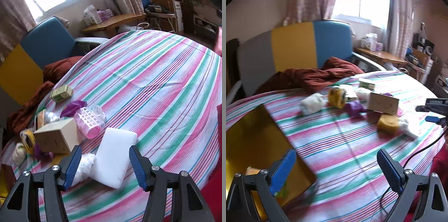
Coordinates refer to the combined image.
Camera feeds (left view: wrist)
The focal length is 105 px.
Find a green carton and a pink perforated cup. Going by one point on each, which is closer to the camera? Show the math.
Green carton: at (61, 94), depth ≈ 29.0 cm
Pink perforated cup: at (90, 124), depth ≈ 19.3 cm
Comparison: 19.3 < 29.0
Closer: pink perforated cup
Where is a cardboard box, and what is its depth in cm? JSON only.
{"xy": [56, 136], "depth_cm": 17.0}
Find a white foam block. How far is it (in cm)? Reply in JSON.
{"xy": [114, 157], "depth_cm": 15.8}
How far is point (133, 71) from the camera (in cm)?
25.7
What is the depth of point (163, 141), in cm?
15.3
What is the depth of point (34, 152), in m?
0.226
